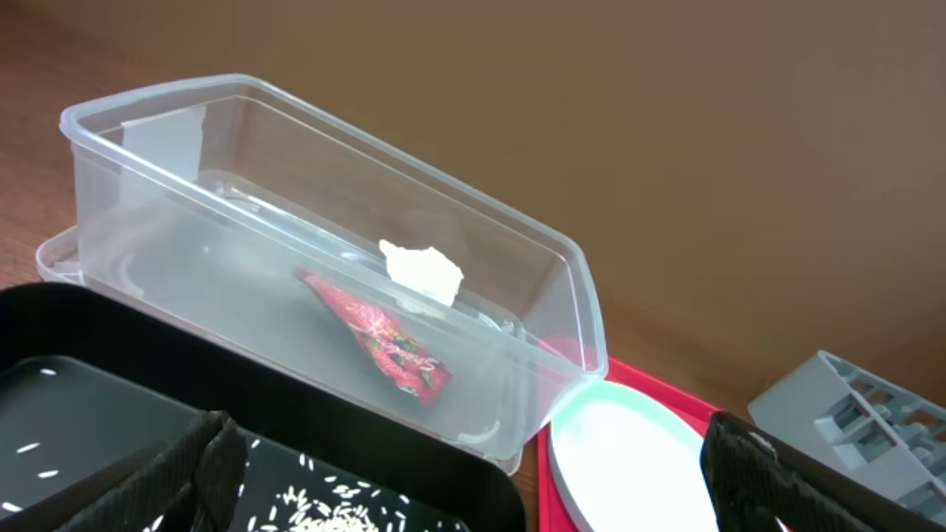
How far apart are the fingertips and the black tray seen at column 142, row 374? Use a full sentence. The separation between the fingertips and the black tray measures 227 mm.
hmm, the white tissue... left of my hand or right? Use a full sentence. From the hand's current position, the white tissue is to the left.
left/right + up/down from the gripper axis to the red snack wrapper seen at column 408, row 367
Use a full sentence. The alignment correction needed for the red snack wrapper seen at column 408, row 367 in the gripper's frame is 38 mm to the left and 105 mm down.
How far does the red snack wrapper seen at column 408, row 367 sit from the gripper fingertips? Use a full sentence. Measured at the fingertips, my distance to the red snack wrapper is 192 mm.
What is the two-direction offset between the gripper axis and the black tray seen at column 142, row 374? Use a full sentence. In the gripper's frame, pointing the fingers straight at the black tray seen at column 142, row 374 calls for a shift of 171 mm to the left and 85 mm down.
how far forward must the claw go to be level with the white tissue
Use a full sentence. Measured along the approach axis, the fingertips are short of the white tissue by 266 mm.
